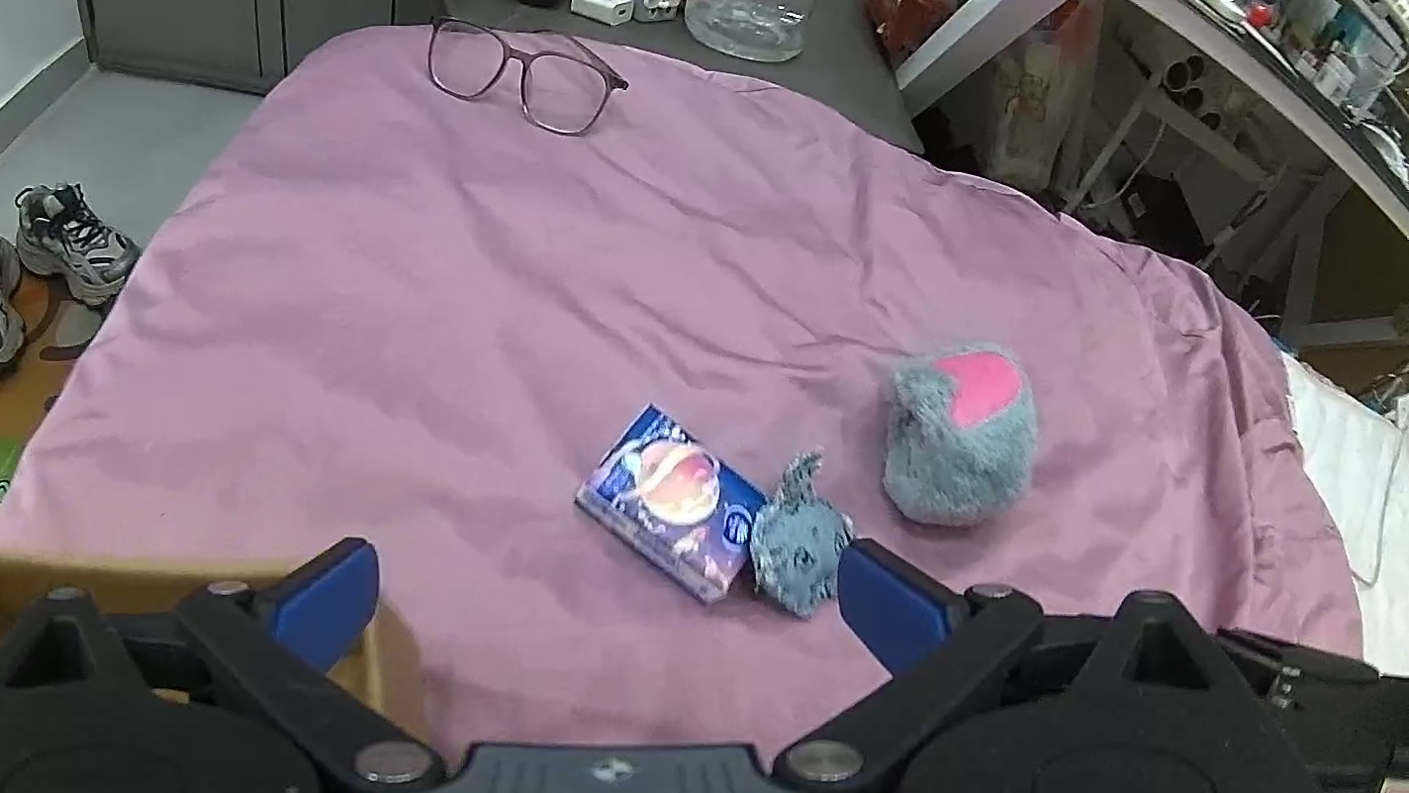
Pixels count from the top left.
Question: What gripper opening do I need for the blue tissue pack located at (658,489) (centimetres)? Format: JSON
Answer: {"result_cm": 7.2}

